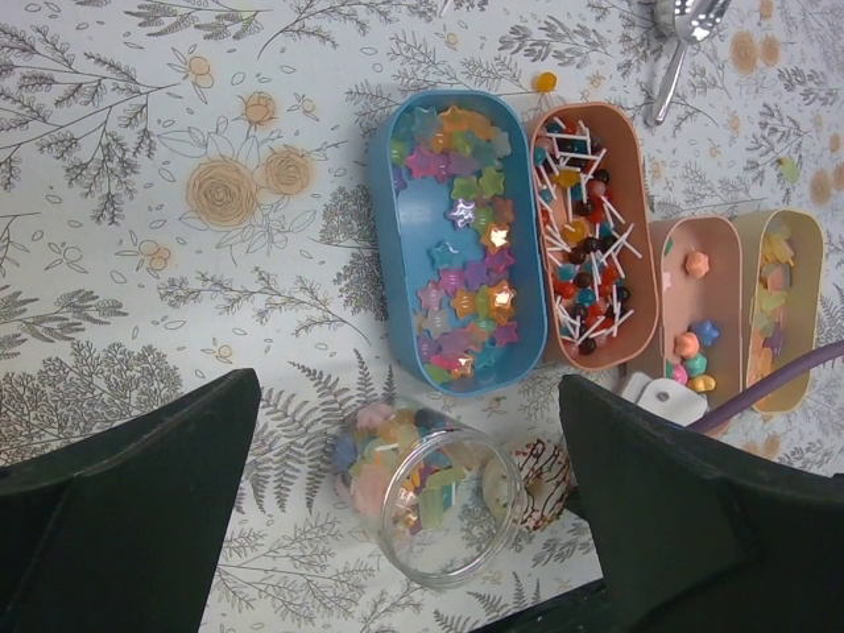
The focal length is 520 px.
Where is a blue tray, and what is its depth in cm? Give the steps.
Location: (412, 223)
Opposite edges: (439, 91), (478, 393)
Size in the image = √((478 − 439)² + (393 − 91)²) = 305 px
True size ≈ 19.0 cm
Depth = focal length × true size ÷ size in the image = 520 × 19.0 ÷ 305 = 32.4 cm
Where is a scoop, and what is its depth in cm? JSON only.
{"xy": [690, 20], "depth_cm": 42.3}
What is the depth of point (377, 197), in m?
0.324
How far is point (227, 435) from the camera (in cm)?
12.6
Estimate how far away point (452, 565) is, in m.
0.294
